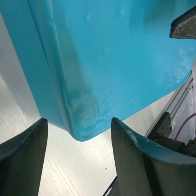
measured fingertip distance to the box located at column 85, row 81 (m) = 0.03
